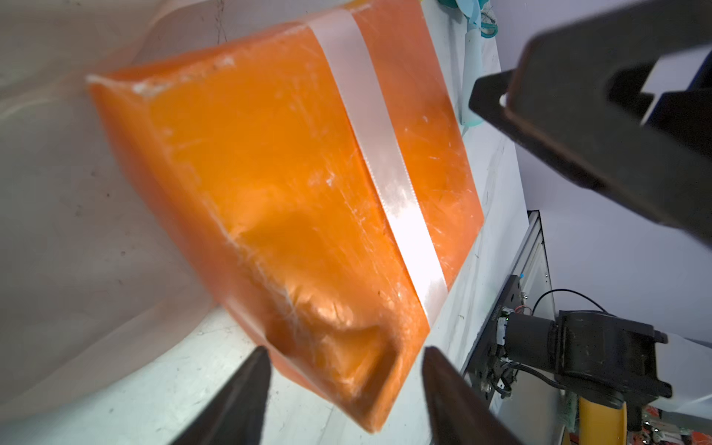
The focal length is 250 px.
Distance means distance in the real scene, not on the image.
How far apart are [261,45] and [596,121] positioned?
8.1 cm

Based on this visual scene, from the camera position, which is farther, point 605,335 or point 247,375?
point 605,335

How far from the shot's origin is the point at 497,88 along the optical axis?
0.440 ft

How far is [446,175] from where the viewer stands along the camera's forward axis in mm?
126

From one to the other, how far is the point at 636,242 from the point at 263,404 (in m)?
0.700

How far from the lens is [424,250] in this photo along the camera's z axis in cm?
11.1

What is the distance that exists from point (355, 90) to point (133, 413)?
15.5cm

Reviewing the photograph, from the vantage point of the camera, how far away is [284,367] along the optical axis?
0.346ft

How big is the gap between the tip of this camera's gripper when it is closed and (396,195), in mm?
63

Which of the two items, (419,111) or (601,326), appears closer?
(419,111)

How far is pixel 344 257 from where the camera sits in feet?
0.274

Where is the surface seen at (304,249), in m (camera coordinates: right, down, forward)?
(-0.014, 0.008, 0.075)

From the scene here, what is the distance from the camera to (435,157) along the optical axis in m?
0.120

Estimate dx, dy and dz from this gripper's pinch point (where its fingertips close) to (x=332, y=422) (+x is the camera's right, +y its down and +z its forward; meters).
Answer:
(-0.013, 0.083, 0.079)

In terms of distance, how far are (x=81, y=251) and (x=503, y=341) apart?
42.7cm

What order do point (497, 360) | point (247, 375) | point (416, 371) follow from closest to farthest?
point (247, 375), point (416, 371), point (497, 360)

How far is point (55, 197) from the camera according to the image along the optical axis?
95mm

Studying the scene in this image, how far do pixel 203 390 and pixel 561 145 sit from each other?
169mm

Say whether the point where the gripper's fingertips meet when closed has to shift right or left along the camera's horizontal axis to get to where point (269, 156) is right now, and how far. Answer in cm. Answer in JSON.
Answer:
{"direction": "left", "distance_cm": 2.3}

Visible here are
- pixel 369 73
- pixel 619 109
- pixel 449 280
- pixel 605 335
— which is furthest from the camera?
pixel 605 335

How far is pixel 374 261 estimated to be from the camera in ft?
0.302

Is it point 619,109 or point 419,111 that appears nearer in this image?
point 619,109

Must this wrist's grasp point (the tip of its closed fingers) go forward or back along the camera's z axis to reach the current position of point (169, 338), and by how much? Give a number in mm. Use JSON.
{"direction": "forward", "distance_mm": 21}

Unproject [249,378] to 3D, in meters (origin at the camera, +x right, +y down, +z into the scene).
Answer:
(-0.029, 0.042, 0.071)

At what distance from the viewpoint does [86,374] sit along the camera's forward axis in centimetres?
9.9

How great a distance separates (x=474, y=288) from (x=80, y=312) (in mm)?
364

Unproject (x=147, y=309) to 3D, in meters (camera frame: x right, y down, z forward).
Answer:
(-0.091, 0.038, 0.112)
